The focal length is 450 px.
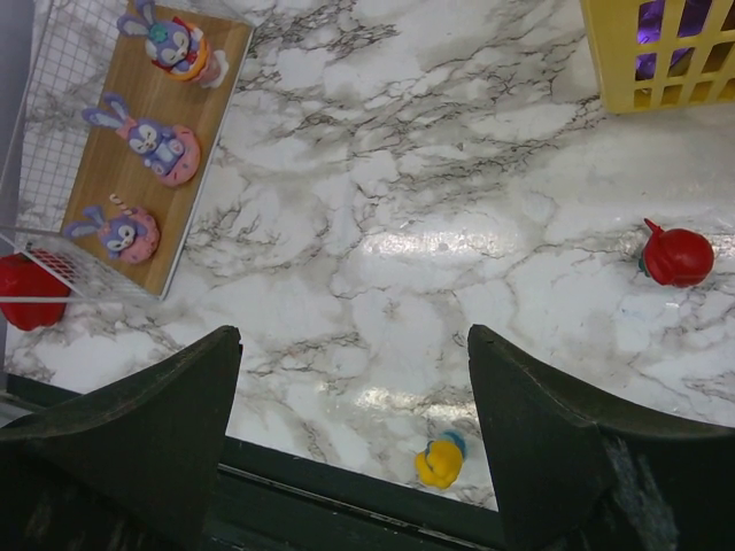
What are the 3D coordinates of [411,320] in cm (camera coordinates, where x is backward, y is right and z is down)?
(-36.7, 3.3, 3.5)

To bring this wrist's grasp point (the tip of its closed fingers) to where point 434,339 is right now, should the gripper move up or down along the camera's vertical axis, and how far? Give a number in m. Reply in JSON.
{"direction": "down", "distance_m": 0.029}

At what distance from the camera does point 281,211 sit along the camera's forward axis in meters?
0.43

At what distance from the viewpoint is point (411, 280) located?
369mm

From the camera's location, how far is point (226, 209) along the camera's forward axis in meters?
0.45

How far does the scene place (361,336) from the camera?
385mm

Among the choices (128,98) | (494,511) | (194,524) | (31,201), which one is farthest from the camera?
(31,201)

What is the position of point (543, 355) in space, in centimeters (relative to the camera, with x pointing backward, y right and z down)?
(-32.4, 12.5, 5.6)

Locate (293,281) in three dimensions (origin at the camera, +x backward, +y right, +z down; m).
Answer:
(-0.417, -0.071, 0.004)

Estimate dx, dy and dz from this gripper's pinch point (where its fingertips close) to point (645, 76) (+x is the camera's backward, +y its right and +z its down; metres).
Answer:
(-0.090, 0.154, -0.128)

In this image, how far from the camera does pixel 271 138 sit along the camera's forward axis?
1.428 ft

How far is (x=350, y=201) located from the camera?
39.5 cm

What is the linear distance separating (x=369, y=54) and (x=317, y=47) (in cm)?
5.7

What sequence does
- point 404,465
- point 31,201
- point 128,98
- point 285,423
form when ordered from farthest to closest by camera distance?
point 31,201 → point 128,98 → point 285,423 → point 404,465

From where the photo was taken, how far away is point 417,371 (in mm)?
363

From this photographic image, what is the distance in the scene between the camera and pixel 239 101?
0.45 m

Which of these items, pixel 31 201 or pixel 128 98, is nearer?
pixel 128 98

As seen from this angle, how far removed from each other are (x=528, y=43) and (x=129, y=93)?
0.43 metres

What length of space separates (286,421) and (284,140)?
26.3cm

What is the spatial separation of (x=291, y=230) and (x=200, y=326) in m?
0.14

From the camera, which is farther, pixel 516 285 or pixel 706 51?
pixel 516 285

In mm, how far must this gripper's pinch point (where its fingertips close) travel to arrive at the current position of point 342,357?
248

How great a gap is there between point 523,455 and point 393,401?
0.28 metres

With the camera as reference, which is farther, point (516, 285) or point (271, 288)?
point (271, 288)

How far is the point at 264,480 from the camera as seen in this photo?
425 mm

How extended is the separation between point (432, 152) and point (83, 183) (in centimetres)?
42.9

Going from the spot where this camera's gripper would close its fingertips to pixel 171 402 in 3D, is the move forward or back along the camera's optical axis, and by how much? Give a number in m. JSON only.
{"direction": "back", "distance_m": 0.052}
